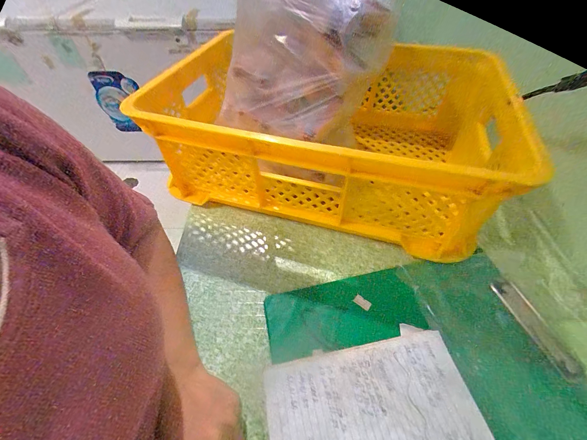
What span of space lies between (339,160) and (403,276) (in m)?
0.183

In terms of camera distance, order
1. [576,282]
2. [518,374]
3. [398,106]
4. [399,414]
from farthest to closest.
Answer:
[398,106] > [576,282] > [518,374] > [399,414]

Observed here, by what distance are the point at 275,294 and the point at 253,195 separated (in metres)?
0.162

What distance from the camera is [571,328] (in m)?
0.328

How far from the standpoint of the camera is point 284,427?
257 millimetres

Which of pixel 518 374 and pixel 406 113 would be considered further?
pixel 406 113

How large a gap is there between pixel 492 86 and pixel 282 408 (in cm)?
69.6

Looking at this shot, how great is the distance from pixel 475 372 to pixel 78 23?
2.116m

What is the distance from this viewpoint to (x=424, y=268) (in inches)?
14.62

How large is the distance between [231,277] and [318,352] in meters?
0.156

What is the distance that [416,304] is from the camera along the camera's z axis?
0.335 meters

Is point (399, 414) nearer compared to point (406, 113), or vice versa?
point (399, 414)

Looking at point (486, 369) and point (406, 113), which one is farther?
point (406, 113)

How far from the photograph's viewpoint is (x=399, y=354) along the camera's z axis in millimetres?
294

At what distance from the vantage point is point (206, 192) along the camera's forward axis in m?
0.460

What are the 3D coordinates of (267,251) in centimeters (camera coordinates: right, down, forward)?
(-4.0, 4.8, 41.5)

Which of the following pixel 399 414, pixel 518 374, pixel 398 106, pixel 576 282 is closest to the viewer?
pixel 399 414

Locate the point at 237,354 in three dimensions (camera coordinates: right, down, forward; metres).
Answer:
(-0.066, 0.160, 0.318)

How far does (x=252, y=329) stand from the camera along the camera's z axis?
0.337m

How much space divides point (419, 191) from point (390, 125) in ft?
1.428

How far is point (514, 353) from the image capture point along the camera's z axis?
0.302m

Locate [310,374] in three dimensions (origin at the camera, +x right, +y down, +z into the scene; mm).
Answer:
(19, 165, 287)

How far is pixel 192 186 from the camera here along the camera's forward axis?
0.461 metres
